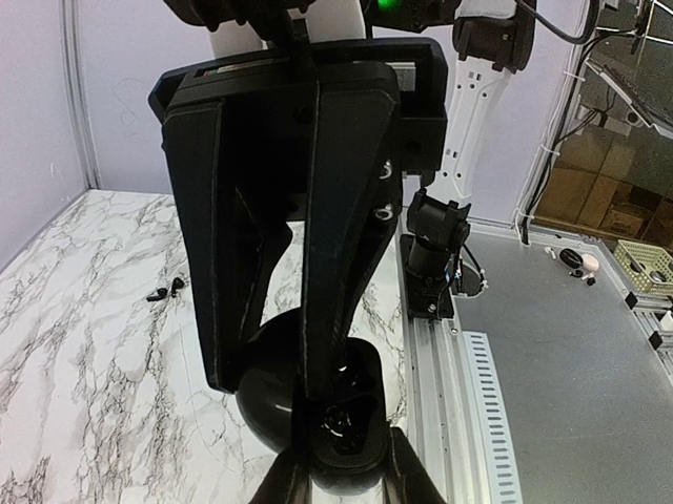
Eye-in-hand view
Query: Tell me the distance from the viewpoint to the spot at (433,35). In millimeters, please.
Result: 516 mm
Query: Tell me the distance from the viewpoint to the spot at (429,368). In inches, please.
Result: 16.7 in
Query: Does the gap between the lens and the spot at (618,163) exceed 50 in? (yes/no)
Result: Yes
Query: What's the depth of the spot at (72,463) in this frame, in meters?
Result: 0.253 m
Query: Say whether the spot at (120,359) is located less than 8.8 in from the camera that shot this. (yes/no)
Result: No
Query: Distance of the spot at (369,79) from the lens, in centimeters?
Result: 8.5 cm
